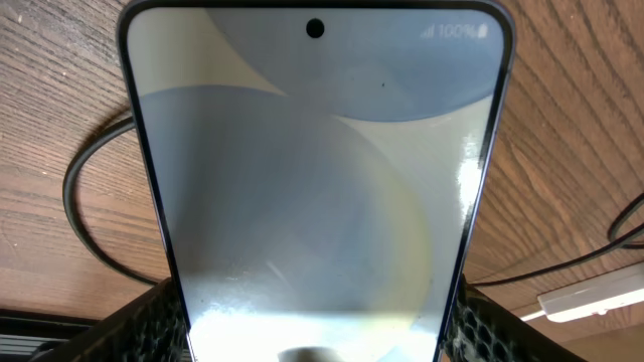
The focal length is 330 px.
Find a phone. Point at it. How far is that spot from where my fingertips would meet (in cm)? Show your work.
Where the fingertips would meet: pixel (319, 297), depth ≈ 9.5 cm
Phone: pixel (316, 105), depth ≈ 6.5 cm
Forward = object depth − fingertip depth = 6.5 − 9.5 = -3.0 cm
Right of the fingertips ≈ 0.0 cm
Down from the fingertips ≈ -4.9 cm
Straight-line distance = √(forward² + right² + down²) = √((-3.0)² + 0.0² + (-4.9)²) = 5.7 cm
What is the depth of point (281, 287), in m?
0.085
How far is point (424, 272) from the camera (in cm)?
8.3
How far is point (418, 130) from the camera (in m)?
0.067
